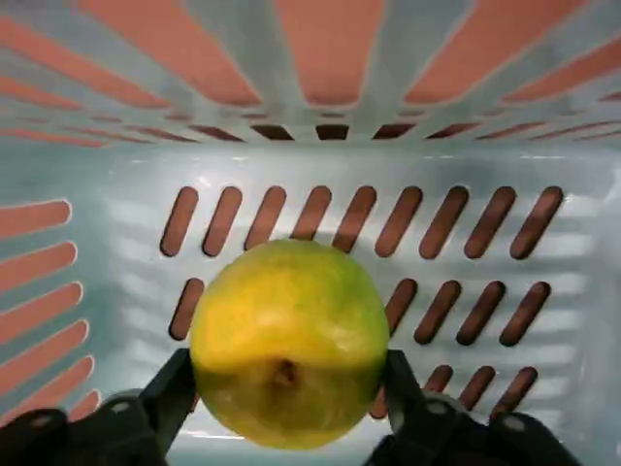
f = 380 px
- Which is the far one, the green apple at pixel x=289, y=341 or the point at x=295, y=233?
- The point at x=295, y=233.
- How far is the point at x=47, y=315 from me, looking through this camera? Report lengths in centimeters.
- 15.9cm.
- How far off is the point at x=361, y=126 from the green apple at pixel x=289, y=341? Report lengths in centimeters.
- 7.1cm.
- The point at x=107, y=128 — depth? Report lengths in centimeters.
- 11.4cm.
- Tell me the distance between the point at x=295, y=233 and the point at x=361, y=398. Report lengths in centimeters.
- 8.6cm.
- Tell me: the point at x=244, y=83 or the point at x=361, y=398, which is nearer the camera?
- The point at x=244, y=83.
